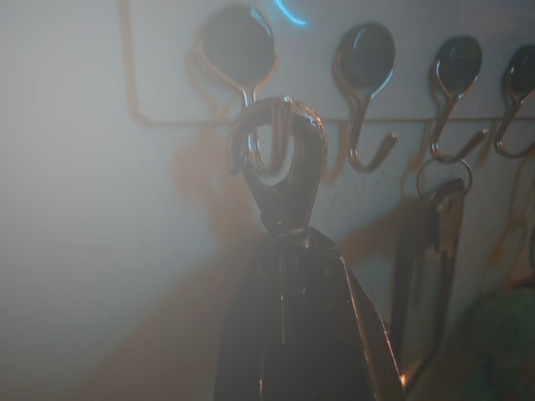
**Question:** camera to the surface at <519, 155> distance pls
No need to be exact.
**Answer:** 16 centimeters.

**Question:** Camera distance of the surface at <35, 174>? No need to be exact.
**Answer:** 7 centimeters.

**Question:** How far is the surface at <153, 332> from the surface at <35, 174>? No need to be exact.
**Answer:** 5 centimeters.

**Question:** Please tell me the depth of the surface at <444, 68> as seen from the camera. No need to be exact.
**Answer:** 11 centimeters.

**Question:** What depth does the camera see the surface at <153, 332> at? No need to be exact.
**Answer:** 10 centimeters.

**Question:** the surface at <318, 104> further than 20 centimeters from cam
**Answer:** No.

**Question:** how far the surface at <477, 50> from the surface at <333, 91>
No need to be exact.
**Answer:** 6 centimeters.

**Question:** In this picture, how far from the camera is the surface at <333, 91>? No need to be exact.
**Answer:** 10 centimeters.

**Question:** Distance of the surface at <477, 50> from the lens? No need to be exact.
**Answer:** 12 centimeters.

